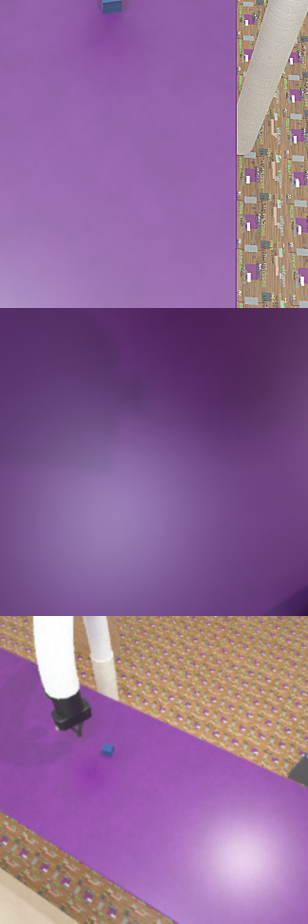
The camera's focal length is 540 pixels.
**Question:** Please tell me the depth of pixel <72, 334> as seen from the camera. Round it.
**Answer:** It's 18 centimeters away.

**Question:** Estimate the camera's range to pixel <207, 310>. Round it.
**Answer:** It's about 17 centimeters away.

**Question:** depth of pixel <98, 518>
Round it.
**Answer:** That's 20 centimeters.

